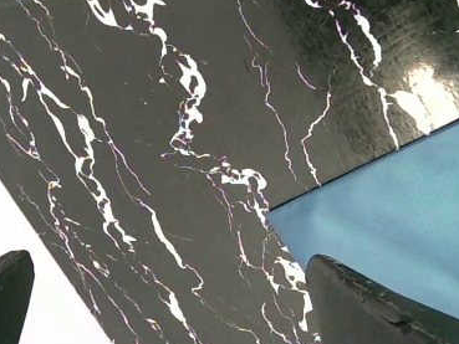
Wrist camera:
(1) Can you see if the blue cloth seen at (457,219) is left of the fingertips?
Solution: Nope
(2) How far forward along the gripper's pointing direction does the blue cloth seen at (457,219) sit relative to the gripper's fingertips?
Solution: 6.9cm
